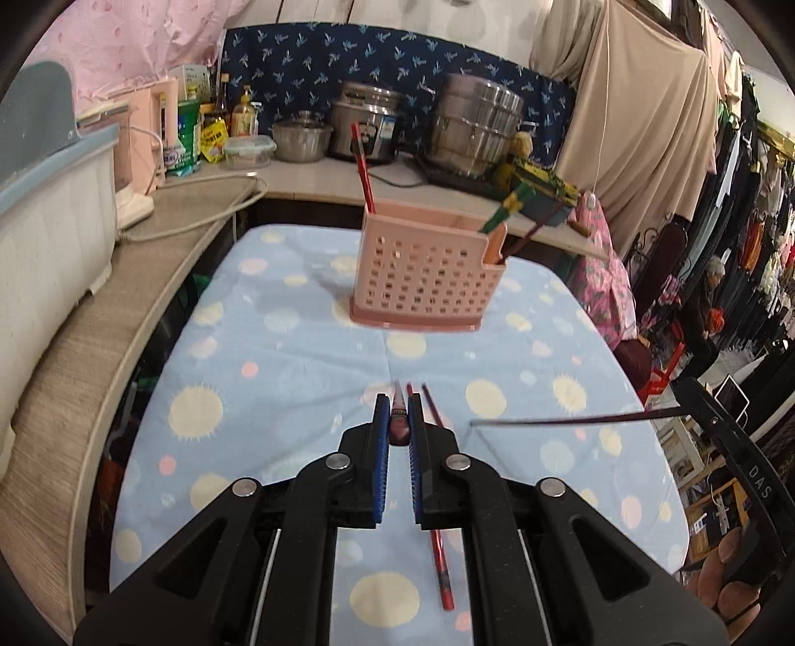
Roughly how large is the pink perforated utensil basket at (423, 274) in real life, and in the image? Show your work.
True size ≈ 16.0 cm
Edges: (420, 330), (439, 209)
Size in pixels = √((439 - 420)² + (330 - 209)²) = 122 px
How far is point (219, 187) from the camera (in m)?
0.496
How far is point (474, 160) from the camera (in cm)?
80.4
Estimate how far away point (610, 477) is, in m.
0.271
